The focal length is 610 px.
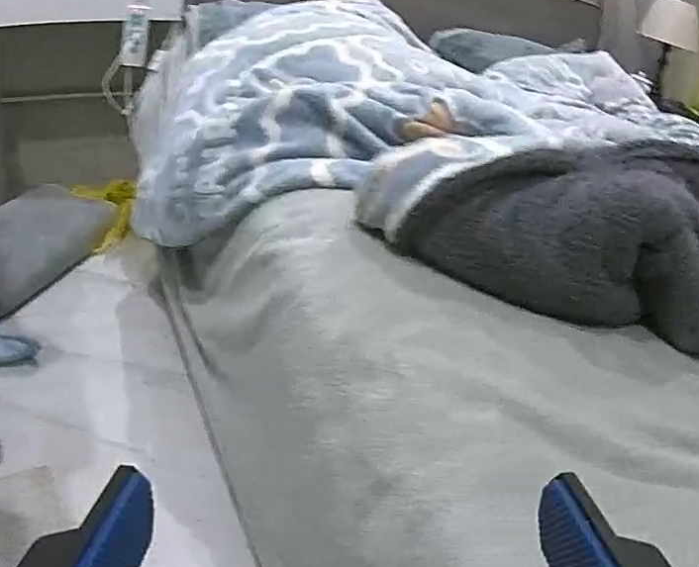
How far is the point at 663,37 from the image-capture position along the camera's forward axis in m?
2.145

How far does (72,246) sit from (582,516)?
136.6 cm

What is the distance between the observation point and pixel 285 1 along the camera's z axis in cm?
150.5

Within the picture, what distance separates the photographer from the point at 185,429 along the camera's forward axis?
922 millimetres

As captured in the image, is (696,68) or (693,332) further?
(696,68)

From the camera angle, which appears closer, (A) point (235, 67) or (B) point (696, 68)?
(A) point (235, 67)

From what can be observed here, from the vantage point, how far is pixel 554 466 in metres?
0.350

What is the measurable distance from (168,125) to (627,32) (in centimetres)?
204.6

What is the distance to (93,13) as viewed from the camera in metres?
1.249

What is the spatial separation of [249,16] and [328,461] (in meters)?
1.102

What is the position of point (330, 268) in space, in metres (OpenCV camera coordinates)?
(-0.018, -0.014, 0.566)

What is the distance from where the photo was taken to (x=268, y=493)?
0.581m

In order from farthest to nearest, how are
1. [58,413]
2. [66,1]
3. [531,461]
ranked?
[66,1] > [58,413] > [531,461]

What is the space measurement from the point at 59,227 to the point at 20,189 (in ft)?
1.567

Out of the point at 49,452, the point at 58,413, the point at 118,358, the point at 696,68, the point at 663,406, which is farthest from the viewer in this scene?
the point at 696,68

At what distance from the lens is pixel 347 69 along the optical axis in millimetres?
926

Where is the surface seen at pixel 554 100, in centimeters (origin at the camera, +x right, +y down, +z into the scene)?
(53.4, -48.1, 147.5)

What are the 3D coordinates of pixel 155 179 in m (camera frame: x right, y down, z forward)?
(-0.312, -0.171, 0.942)

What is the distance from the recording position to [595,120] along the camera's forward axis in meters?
1.363

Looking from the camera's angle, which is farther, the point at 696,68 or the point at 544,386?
the point at 696,68

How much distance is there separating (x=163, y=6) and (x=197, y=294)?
841mm

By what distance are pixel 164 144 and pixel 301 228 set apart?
0.423 metres

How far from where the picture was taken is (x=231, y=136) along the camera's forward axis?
76.6 cm
